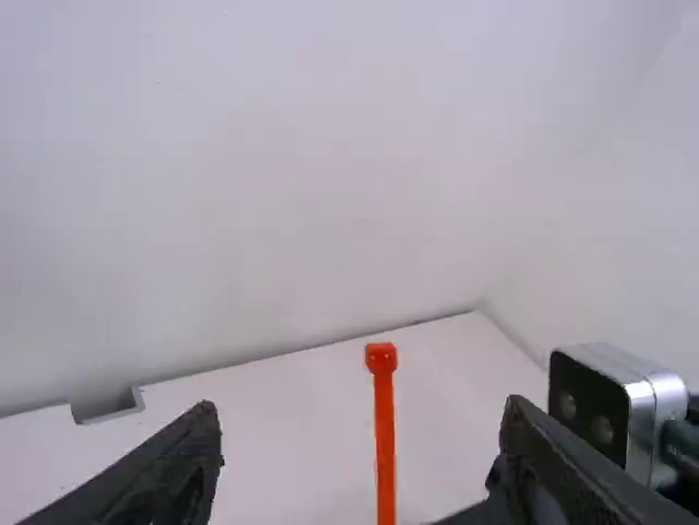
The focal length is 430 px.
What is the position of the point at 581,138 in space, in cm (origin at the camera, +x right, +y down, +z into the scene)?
(42.9, -24.7, 81.5)

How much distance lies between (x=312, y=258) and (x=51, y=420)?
324mm

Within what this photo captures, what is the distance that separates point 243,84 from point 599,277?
77.7cm

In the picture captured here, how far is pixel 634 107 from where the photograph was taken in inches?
30.98

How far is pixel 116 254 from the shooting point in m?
0.388

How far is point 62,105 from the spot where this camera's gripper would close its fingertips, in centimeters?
32.6

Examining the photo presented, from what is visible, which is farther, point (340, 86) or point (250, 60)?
point (340, 86)

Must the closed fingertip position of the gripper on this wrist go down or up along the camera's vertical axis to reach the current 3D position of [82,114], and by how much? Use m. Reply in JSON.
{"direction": "up", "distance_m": 0.145}

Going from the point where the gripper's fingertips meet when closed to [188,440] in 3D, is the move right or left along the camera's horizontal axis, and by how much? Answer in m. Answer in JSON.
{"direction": "left", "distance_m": 0.032}

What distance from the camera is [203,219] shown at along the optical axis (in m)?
0.421

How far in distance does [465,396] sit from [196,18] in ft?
2.179

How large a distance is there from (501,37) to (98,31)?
0.437 m

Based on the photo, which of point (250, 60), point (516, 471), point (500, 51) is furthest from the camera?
point (500, 51)

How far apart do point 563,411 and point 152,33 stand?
34.8 cm

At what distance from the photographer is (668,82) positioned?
0.748 m

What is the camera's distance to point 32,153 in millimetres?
301

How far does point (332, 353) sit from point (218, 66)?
0.455 meters

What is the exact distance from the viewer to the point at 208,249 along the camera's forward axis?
449 millimetres

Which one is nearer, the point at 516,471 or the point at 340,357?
the point at 516,471

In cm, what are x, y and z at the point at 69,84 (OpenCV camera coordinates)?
(-20.0, -12.6, 29.1)

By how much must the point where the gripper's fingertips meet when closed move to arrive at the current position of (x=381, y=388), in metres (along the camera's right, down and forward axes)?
(0.006, 0.003, 0.035)

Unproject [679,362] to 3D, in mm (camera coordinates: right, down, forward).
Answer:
(579, 173, 761)

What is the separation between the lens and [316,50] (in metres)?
0.385

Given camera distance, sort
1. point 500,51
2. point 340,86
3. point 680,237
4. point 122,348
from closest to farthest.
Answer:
point 340,86 < point 122,348 < point 500,51 < point 680,237

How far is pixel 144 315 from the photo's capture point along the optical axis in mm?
451

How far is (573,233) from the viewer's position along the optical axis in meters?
0.875
